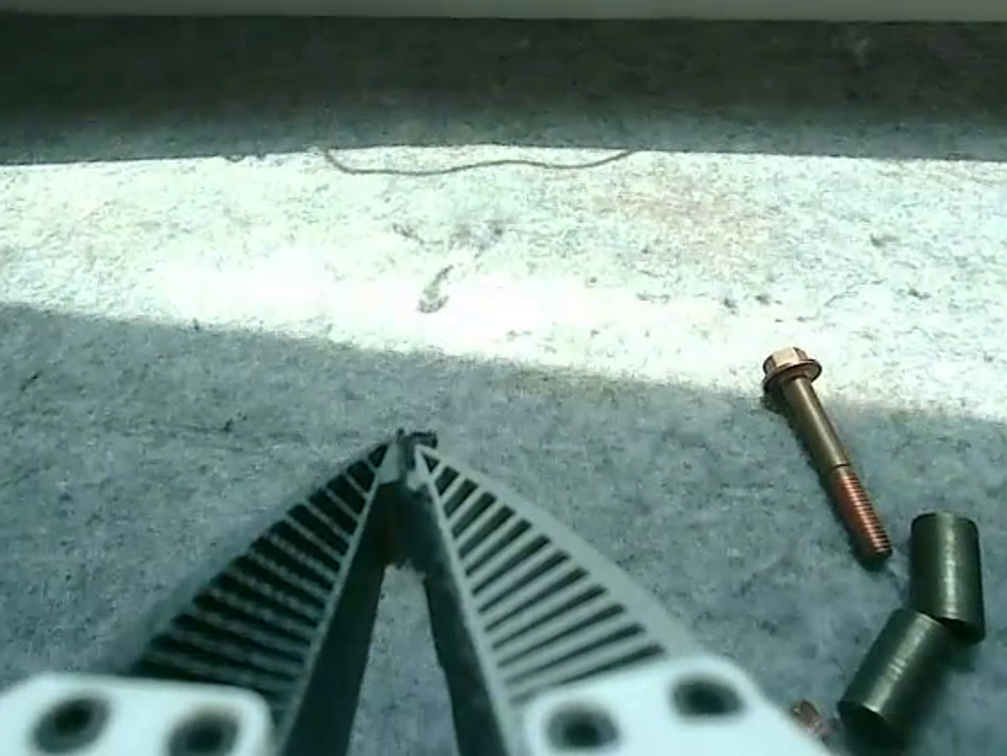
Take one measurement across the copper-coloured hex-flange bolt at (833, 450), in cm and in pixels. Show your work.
Actual size: about 7.3 cm
Edge pixels: (777, 351), (891, 552)
Size in the image = sqrt((891 - 777)^2 + (552 - 351)^2) = 231 px
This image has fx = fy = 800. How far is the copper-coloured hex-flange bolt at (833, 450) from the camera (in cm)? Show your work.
Depth = focal length * actual size / size in the image = 800 * 7.3 / 231 = 25.3 cm
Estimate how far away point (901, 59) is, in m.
0.41
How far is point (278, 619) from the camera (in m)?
0.09
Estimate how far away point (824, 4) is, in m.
0.44
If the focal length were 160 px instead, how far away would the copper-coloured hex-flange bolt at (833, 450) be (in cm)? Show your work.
Depth = focal length * actual size / size in the image = 160 * 7.3 / 231 = 5.1 cm
